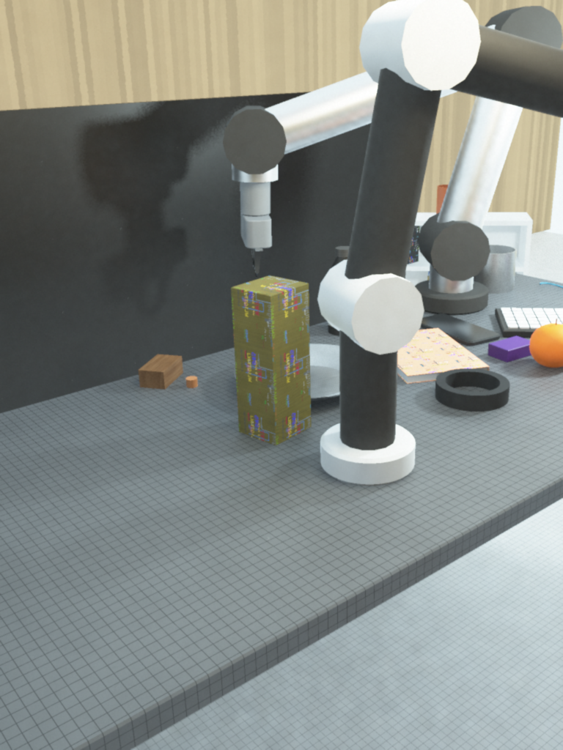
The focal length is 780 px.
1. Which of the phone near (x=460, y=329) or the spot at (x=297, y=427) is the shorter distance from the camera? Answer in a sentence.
The spot at (x=297, y=427) is the nearer one.
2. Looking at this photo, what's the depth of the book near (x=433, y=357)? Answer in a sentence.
I'd say 123 centimetres.
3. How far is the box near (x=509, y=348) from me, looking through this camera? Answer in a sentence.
The box near (x=509, y=348) sits about 123 centimetres away.
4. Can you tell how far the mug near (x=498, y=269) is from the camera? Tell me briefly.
Around 158 centimetres.
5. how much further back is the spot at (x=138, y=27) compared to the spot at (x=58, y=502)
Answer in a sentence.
I'd say 302 centimetres.
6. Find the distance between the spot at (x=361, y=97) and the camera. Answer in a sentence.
The camera is 135 centimetres from the spot at (x=361, y=97).
